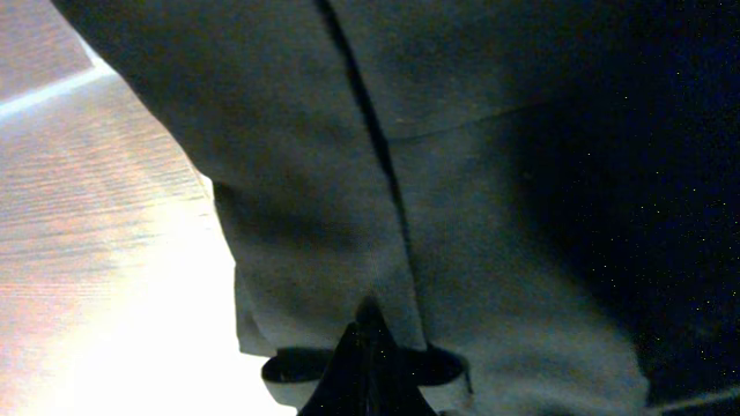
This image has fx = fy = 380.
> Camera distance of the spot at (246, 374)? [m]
0.190 m
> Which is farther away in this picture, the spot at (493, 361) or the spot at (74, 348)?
the spot at (74, 348)
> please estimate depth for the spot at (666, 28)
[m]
0.078 m
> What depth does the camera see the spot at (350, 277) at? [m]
0.125 m
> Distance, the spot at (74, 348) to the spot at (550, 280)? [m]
0.261 m
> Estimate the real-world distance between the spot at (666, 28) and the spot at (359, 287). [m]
0.104 m
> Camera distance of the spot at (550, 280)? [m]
0.113 m
